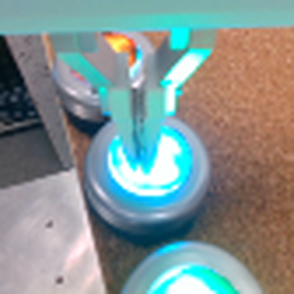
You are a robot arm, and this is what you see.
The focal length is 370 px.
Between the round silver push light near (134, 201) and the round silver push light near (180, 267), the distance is 3.7 centimetres.
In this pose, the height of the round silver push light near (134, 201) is 4.6 centimetres.
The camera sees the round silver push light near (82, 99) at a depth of 22.0 centimetres.
